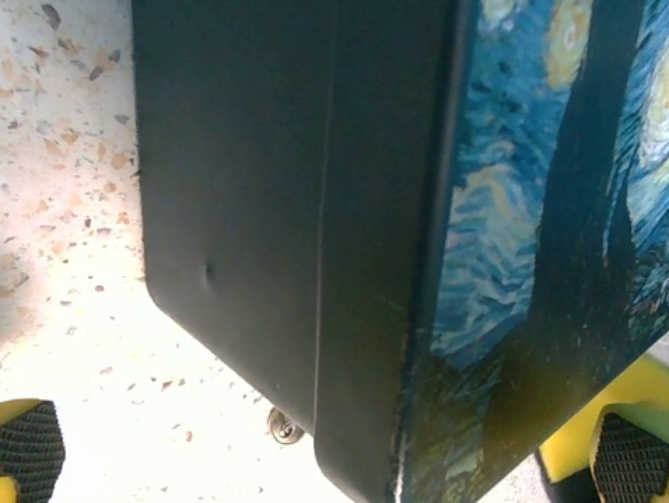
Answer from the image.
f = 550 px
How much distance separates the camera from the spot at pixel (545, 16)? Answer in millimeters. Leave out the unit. 58
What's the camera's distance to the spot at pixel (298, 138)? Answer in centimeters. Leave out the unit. 6.9
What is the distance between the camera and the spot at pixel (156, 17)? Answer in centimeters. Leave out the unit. 8.9
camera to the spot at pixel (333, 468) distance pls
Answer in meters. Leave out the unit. 0.079
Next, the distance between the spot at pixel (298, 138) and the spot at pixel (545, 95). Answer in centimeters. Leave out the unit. 3.0
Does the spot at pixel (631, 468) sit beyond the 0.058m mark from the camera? yes
